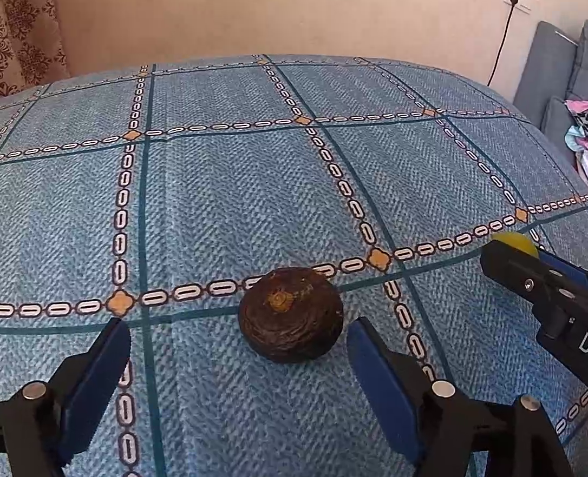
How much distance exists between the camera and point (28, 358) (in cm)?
10.2

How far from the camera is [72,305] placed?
4.85 inches

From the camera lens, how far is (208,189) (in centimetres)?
17.8

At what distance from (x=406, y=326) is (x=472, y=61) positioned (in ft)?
4.130

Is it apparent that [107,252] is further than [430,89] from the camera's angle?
No

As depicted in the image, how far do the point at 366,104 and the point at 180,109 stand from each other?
6.19 inches

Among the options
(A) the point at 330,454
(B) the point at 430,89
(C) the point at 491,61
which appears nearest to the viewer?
(A) the point at 330,454

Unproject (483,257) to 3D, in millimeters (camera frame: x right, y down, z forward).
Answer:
(98, 9, 152)

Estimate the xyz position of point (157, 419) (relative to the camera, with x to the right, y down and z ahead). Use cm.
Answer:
(-4.8, 6.9, 10.4)

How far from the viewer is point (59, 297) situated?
124 millimetres

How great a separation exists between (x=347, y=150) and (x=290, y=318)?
14.0 centimetres

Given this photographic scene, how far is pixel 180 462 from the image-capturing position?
0.314 ft

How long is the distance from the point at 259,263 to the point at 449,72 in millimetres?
402

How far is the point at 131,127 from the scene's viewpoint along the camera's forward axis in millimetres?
210

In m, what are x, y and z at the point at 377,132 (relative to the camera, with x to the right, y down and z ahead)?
(0.066, -0.080, 0.242)

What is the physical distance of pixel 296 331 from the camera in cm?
11.4

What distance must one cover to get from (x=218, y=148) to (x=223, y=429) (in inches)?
6.43

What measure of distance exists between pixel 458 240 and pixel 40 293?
0.739ft

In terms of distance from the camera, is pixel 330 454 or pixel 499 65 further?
pixel 499 65

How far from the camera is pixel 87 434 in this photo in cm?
6.0

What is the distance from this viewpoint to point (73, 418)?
2.21 inches

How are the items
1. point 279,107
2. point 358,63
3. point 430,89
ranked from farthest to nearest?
point 358,63, point 430,89, point 279,107
